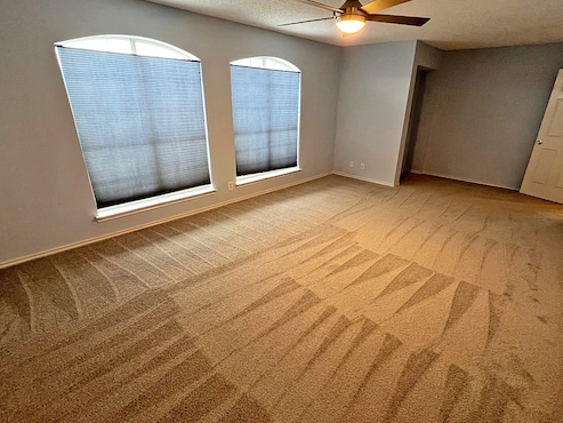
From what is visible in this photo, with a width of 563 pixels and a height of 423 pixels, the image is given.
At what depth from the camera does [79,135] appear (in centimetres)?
281

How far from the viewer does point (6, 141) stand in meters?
2.43

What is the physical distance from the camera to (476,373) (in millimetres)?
1612

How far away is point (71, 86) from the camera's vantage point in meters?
2.69

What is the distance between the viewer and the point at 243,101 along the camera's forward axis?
409 cm

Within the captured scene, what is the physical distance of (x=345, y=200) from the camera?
444 cm

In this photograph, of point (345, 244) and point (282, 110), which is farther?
point (282, 110)

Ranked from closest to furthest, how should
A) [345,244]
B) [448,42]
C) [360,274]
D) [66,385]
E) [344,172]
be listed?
[66,385], [360,274], [345,244], [448,42], [344,172]

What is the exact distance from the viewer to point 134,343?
1834 millimetres

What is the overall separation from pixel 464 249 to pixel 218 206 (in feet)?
10.3

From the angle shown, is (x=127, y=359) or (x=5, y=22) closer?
(x=127, y=359)

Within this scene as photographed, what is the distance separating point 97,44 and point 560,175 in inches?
257

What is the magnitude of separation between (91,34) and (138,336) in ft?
8.77

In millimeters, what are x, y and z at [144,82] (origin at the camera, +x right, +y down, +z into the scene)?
(-1466, -1375, 3117)

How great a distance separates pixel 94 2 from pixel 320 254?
3116 mm

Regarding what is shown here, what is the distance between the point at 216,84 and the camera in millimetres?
3649

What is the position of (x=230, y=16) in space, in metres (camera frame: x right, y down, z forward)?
(-0.59, -2.28, 3.40)

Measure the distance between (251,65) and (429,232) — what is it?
3.33 meters

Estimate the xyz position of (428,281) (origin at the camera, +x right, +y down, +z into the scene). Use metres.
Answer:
(1.33, 0.64, 2.45)

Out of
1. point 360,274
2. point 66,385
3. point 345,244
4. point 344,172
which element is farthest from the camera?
point 344,172

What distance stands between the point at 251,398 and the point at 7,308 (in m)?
2.00

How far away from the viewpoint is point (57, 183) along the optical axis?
9.00 feet

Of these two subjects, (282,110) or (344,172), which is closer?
(282,110)
